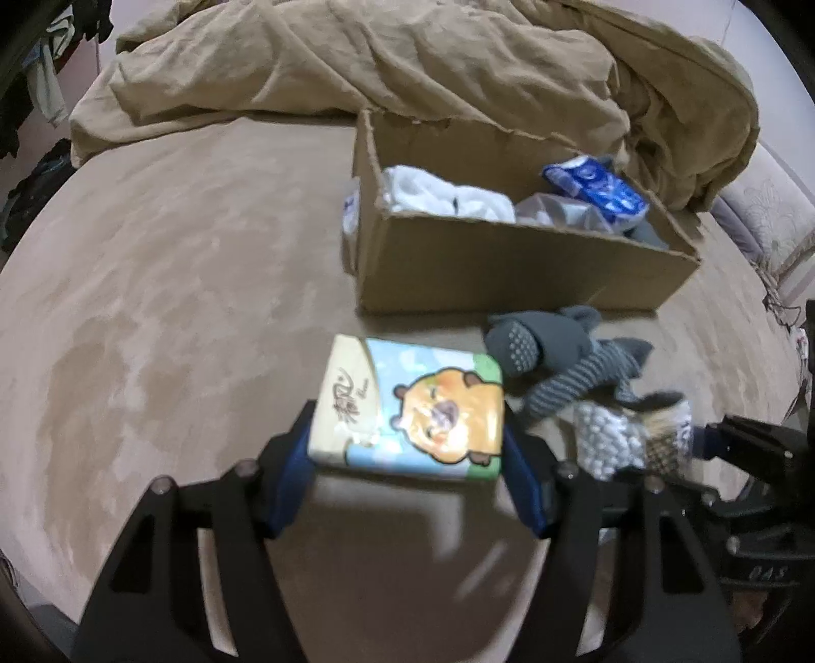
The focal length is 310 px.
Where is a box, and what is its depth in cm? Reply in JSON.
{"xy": [397, 408], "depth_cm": 9.6}
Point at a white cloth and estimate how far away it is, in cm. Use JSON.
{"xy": [414, 189], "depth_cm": 16.3}
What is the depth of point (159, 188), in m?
0.193
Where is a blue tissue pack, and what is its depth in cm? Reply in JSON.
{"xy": [584, 178], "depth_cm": 18.4}
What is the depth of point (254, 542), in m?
0.049
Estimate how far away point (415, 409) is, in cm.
9.6
